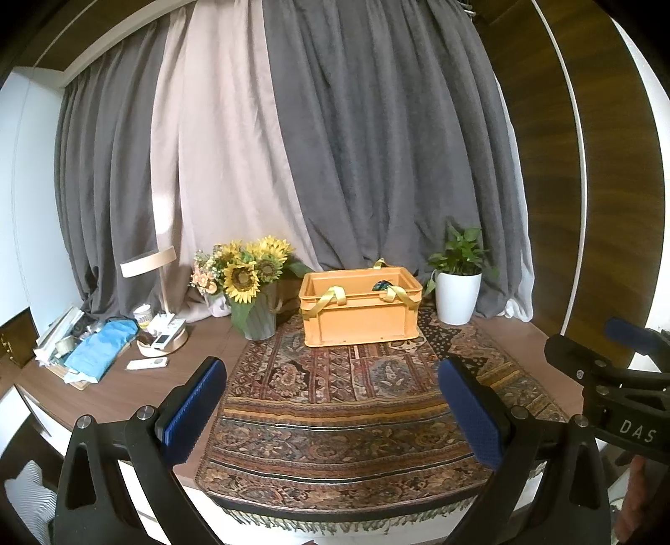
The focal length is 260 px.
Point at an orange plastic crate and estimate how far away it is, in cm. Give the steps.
Position in the image: (360, 312)
Edge pixels: (301, 311), (421, 300)
Span in pixels = √((421 - 301)² + (311 - 300)²) = 121 px
Physical span ≈ 28.1 cm
Distance from the camera = focal length × physical span / span in pixels = 260 × 28.1 / 121 = 60.4 cm
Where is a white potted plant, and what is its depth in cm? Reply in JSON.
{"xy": [459, 285], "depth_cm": 61.6}
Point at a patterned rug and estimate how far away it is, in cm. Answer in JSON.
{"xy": [335, 403], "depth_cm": 44.8}
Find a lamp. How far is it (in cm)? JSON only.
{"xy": [148, 263], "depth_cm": 54.2}
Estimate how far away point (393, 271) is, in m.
0.735
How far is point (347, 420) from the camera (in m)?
0.405
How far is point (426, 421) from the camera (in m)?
0.378
